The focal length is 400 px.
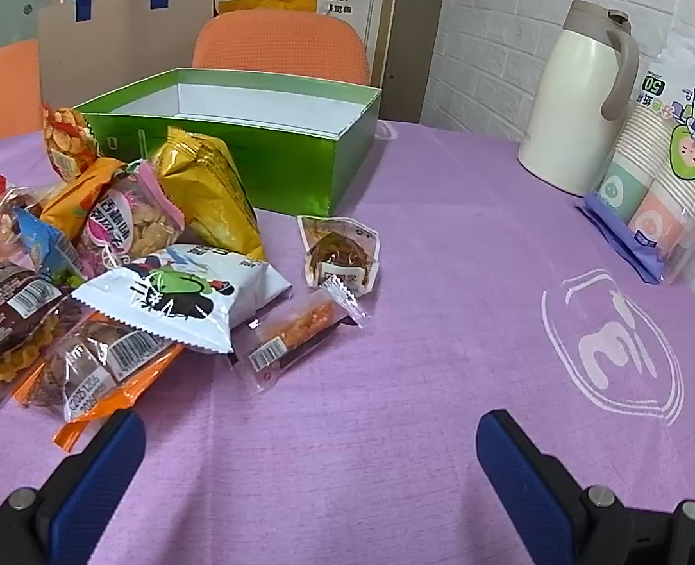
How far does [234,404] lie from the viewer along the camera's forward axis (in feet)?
0.558

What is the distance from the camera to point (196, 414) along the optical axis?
6.38 inches

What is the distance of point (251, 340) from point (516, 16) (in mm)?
801

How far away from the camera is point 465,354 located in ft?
0.707

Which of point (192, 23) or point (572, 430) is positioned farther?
point (192, 23)

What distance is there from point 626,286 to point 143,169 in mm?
407

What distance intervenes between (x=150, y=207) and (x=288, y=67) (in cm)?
60.2

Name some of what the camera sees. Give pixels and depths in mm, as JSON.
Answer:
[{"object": "open green box", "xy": [235, 134], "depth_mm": 264}]

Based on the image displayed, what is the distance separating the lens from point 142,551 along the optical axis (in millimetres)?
110

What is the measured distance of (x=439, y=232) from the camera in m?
0.313

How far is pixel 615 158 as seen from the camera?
369 mm

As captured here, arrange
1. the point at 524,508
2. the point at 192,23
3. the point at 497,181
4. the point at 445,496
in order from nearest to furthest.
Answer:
1. the point at 524,508
2. the point at 445,496
3. the point at 497,181
4. the point at 192,23

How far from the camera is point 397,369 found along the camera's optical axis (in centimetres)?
20.1

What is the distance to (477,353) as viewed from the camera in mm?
217

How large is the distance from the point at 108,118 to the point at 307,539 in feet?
1.123

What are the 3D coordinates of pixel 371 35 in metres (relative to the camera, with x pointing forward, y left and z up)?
(0.963, -0.084, 0.700)

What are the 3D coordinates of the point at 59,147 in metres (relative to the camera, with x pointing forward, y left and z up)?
(0.220, 0.207, 0.103)
